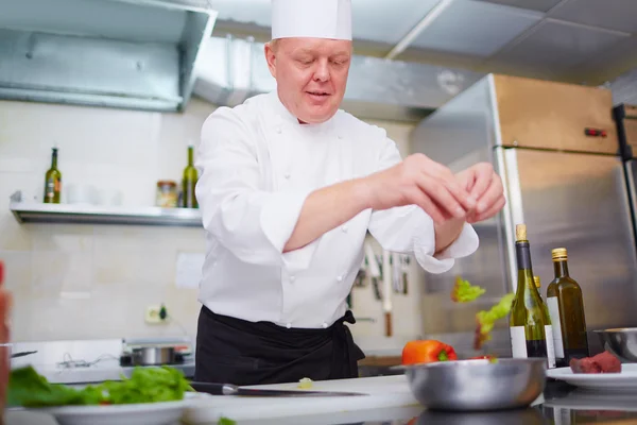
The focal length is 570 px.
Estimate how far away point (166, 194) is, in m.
2.729
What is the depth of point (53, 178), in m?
2.589
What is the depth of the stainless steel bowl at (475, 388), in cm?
72.6
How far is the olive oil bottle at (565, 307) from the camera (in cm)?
125.0
